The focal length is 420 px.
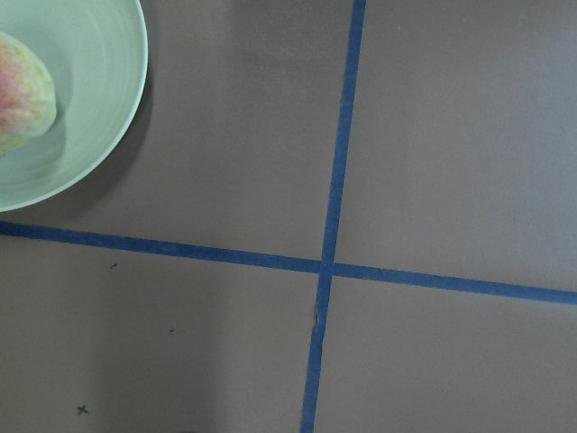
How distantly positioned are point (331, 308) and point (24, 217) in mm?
240

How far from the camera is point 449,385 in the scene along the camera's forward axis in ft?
1.06

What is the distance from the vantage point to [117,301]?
1.022ft

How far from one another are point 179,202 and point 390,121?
17.7 centimetres

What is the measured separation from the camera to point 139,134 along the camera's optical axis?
1.046ft

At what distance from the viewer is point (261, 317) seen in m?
0.32

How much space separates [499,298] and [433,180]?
0.11 metres

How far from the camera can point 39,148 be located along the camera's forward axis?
12.07 inches

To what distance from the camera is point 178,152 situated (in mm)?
320

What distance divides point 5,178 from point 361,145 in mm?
265

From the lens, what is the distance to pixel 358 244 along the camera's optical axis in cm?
32.6

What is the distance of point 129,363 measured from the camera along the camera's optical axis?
1.016 ft

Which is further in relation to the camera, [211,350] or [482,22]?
[482,22]

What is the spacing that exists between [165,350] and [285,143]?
181 mm

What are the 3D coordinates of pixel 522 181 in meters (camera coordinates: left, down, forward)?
(-0.188, -0.027, 0.337)

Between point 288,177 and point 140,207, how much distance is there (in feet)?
0.38

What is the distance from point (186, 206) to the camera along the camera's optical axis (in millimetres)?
319

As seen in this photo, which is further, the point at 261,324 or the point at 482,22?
the point at 482,22

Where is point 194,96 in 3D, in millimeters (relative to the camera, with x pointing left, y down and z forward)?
(74, -92, 323)

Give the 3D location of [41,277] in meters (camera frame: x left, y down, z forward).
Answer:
(0.184, 0.046, 0.309)
